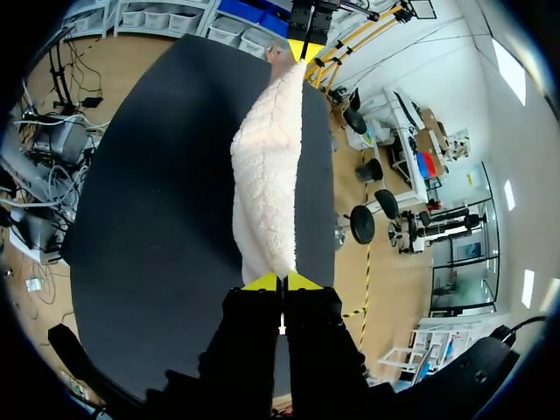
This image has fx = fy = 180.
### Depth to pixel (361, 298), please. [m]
Roughly 1.605 m.

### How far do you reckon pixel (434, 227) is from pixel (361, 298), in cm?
Estimated: 143.5 cm.

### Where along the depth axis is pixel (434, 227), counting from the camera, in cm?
Roughly 187.6 cm.

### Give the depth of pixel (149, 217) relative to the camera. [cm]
29.3 cm or so.

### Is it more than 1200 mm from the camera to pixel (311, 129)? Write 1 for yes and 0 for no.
0

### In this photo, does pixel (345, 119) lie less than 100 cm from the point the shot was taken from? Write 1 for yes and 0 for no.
0

